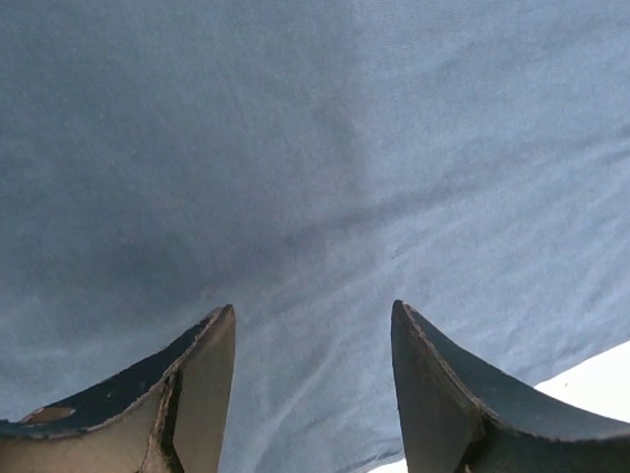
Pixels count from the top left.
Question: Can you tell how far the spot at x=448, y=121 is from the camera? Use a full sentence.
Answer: The z-distance from the camera to the spot at x=448, y=121 is 17.3cm.

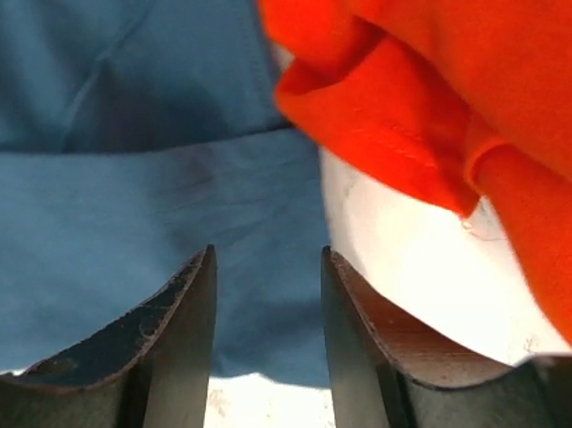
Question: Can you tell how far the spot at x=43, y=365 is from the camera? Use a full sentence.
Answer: The z-distance from the camera to the spot at x=43, y=365 is 7.4cm.

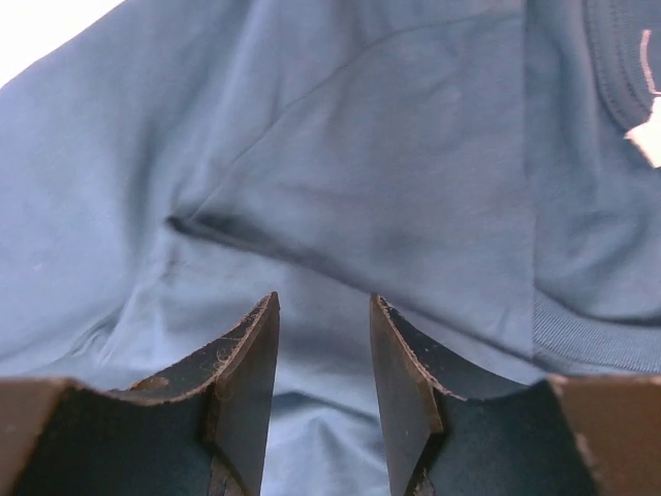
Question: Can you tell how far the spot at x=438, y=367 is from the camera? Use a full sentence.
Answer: The z-distance from the camera to the spot at x=438, y=367 is 8.2cm.

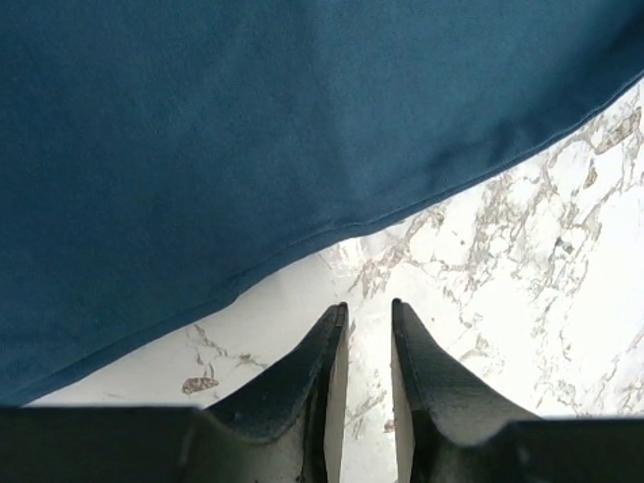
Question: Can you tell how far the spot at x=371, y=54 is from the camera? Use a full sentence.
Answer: The z-distance from the camera to the spot at x=371, y=54 is 14.8cm.

